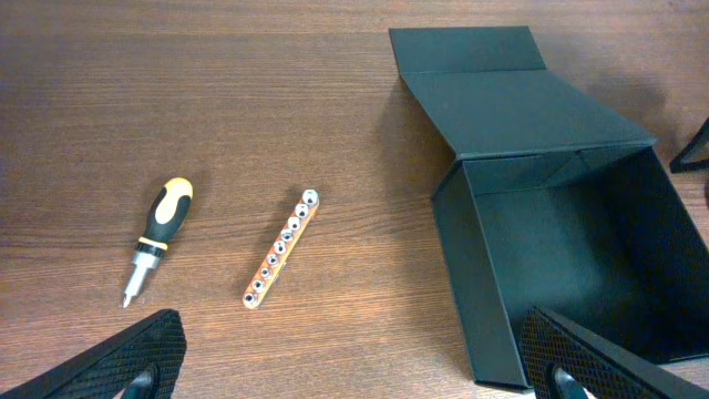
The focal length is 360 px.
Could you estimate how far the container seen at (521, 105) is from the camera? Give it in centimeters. 38.4
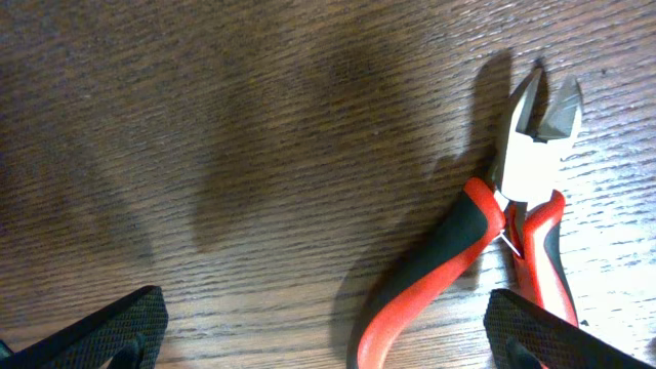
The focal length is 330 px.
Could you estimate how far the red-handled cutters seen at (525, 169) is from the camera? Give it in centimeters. 7.9
